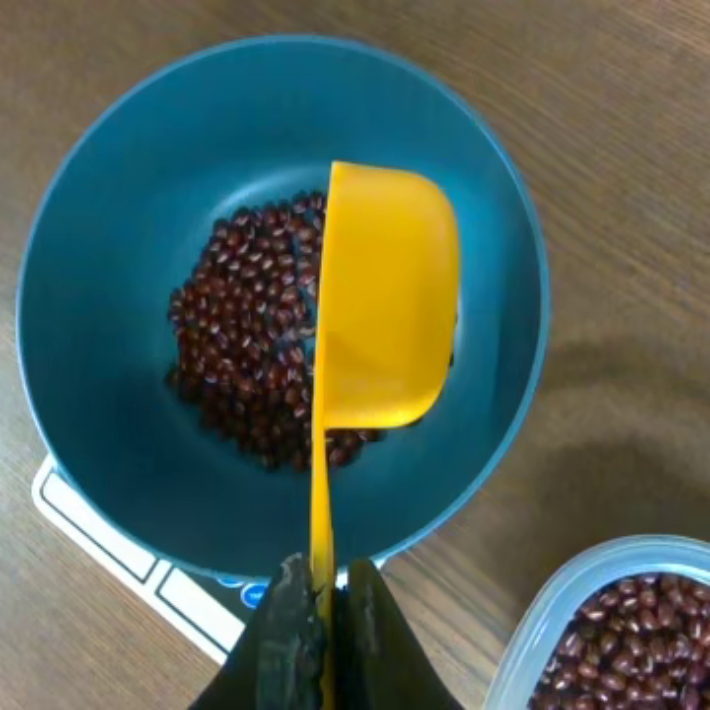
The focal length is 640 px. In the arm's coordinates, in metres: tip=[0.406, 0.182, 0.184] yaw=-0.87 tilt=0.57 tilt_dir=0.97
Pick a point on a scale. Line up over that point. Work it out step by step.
Scale: at (206, 604)
Spot straight below the gripper: (397, 505)
Gap right in the image ≈ -0.089 m
Gap up in the image ≈ -0.053 m
Image right, in the arm's axes = (cos(yaw), sin(yaw)) = (cos(-0.87), sin(-0.87)) = (0.645, -0.764)
Image up, in the arm's axes = (-sin(yaw), cos(yaw)) = (0.764, 0.645)
Move = gap right · image right + gap up · image up = -0.089 · (0.645, -0.764) + (-0.053) · (0.764, 0.645) = (-0.098, 0.034) m
New position = tip + move = (0.406, 0.182) + (-0.098, 0.034) = (0.308, 0.216) m
Length of the move = √((-0.098)² + 0.034²) = 0.104 m
Lined up before moving (within 0.02 m)? 0.104 ≥ 0.02, so no
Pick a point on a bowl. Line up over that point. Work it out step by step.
Bowl: at (221, 139)
Spot straight below the gripper: (397, 505)
Gap right in the image ≈ -0.066 m
Gap up in the image ≈ 0.131 m
Image right, in the arm's axes = (cos(yaw), sin(yaw)) = (cos(-0.87), sin(-0.87)) = (0.645, -0.764)
Image up, in the arm's axes = (-sin(yaw), cos(yaw)) = (0.764, 0.645)
Move = gap right · image right + gap up · image up = -0.066 · (0.645, -0.764) + 0.131 · (0.764, 0.645) = (0.058, 0.135) m
New position = tip + move = (0.406, 0.182) + (0.058, 0.135) = (0.464, 0.317) m
Length of the move = √(0.058² + 0.135²) = 0.147 m
Lined up before moving (within 0.02 m)? 0.147 ≥ 0.02, so no
